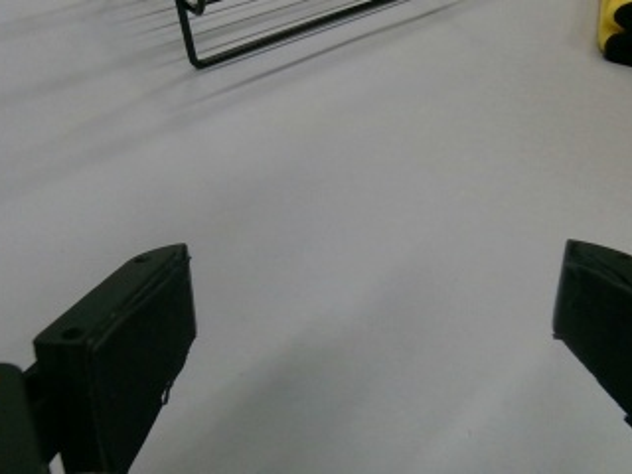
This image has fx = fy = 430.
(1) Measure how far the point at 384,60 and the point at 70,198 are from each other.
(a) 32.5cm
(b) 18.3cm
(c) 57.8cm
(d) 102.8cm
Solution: (b)
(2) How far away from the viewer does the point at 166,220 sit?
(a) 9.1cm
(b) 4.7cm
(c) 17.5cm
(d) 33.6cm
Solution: (c)
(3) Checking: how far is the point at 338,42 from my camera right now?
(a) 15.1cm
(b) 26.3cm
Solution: (b)
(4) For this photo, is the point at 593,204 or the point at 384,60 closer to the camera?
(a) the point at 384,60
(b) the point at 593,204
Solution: (b)
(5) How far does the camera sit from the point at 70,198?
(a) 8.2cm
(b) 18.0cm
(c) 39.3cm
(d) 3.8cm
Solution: (b)
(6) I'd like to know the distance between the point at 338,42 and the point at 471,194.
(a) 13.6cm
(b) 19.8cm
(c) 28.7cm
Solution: (a)
